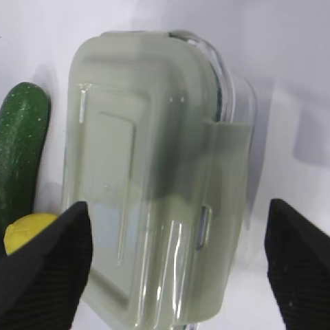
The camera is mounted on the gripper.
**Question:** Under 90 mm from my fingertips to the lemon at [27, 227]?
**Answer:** no

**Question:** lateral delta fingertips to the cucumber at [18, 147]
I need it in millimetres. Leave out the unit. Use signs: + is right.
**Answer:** -139

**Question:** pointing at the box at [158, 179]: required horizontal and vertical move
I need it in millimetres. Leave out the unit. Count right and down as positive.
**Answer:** -7, -10

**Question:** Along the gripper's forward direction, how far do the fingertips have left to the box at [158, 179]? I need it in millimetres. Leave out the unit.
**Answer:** 14

